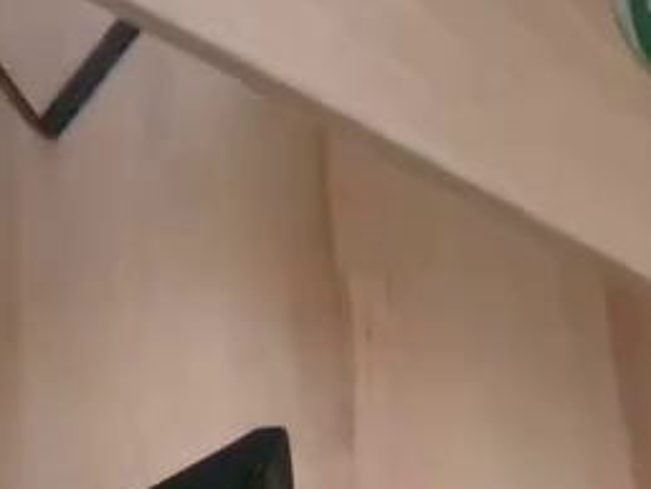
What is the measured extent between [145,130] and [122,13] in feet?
0.481

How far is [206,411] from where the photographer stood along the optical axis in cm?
32.5

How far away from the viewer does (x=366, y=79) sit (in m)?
0.208

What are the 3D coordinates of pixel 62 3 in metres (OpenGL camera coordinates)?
(-0.110, 0.103, -0.391)

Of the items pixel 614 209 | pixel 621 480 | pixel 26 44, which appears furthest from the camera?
pixel 26 44

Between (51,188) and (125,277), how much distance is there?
4.9 cm

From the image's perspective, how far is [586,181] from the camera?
19.7 centimetres

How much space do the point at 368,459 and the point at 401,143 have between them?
15.7cm

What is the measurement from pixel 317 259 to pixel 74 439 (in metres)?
0.115

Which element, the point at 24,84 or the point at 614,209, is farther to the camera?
the point at 24,84

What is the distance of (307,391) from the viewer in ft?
1.071

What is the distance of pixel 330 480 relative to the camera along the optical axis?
1.030 feet

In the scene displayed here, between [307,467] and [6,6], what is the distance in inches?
9.35

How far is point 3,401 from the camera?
33.0cm

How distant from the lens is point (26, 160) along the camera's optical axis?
0.365m

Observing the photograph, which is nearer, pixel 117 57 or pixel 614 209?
pixel 614 209

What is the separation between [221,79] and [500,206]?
0.677ft

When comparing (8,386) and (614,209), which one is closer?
(614,209)

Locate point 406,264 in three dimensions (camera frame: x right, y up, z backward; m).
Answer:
(0.035, -0.009, -0.343)

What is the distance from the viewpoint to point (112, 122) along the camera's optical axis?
37.0cm

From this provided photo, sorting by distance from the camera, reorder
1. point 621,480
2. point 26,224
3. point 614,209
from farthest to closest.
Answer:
1. point 26,224
2. point 621,480
3. point 614,209

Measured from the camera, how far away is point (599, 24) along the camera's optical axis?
21.2 cm

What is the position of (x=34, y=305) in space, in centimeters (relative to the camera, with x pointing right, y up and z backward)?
(-11.0, -2.5, -34.3)
